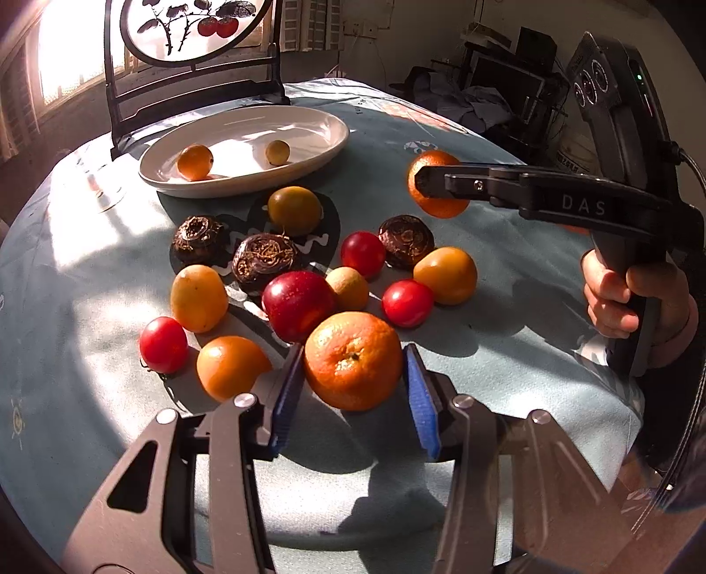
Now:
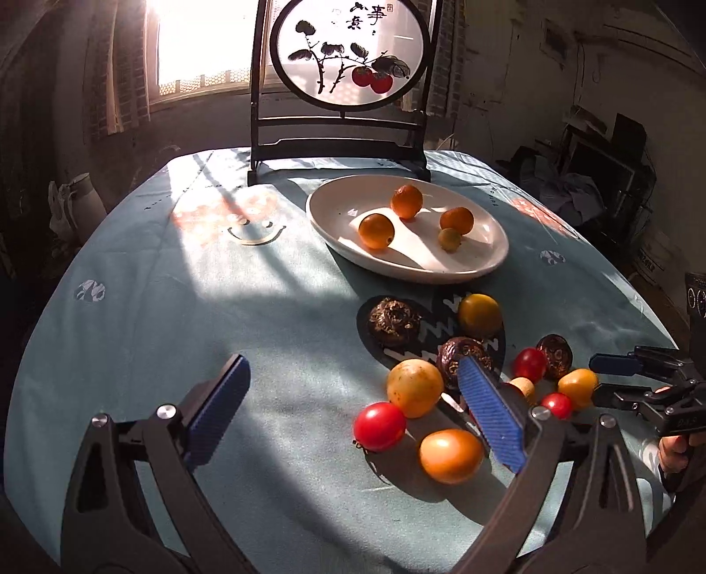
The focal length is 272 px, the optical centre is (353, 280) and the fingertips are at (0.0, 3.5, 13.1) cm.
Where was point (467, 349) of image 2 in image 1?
[261, 245]
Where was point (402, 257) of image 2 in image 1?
[226, 178]
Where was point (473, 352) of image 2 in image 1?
[267, 246]
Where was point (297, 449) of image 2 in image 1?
[112, 382]
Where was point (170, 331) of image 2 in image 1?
[41, 309]
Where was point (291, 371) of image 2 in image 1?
[110, 311]
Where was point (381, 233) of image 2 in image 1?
[198, 160]
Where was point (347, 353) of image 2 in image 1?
[156, 281]
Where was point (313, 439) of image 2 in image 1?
[123, 371]
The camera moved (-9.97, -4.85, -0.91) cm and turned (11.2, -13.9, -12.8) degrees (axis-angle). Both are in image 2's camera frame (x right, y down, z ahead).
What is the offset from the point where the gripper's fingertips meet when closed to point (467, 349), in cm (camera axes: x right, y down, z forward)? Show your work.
Match in image 1: (261, 245)
Lens distortion: too large to triangulate
Depth ~ 18.5 cm
Right of the camera ~ 8.5 cm
Down from the camera ~ 5.1 cm
Offset = (right, down, depth) - fingertips = (8.5, 5.1, 18.5) - (0.0, 3.5, 13.1) = (8.5, 1.6, 5.4) cm
Is that point where the fingertips would close? no
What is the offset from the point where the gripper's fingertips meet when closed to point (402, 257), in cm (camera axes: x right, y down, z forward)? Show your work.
Match in image 1: (226, 178)
Lens distortion: too large to triangulate
Depth ~ 29.4 cm
Right of the camera = (x - centre x) * depth / focal length = (402 - 353) * 29.4 / 272 = 5.3 cm
Down from the camera = (y - centre y) * depth / focal length = (257 - 280) * 29.4 / 272 = -2.5 cm
Offset = (right, down, depth) - fingertips = (5.3, -2.5, 29.4) - (0.0, 3.5, 13.1) = (5.3, -6.0, 16.3) cm
Is that point where the fingertips would close? no
